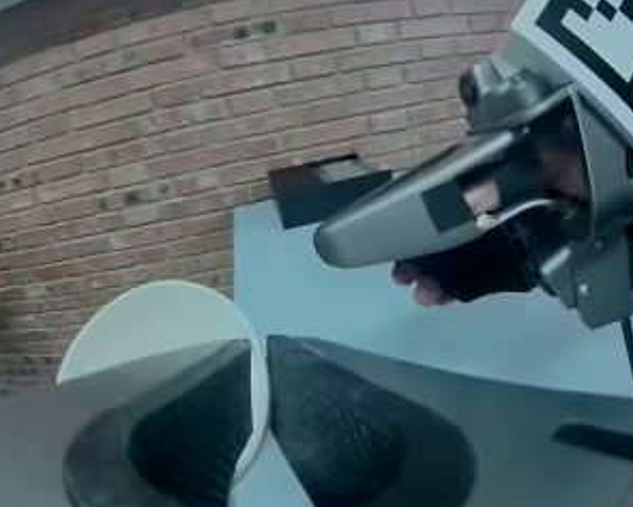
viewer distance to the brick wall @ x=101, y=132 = 66 centimeters
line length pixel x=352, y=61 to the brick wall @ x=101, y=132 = 68 centimeters
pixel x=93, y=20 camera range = 53 centimeters
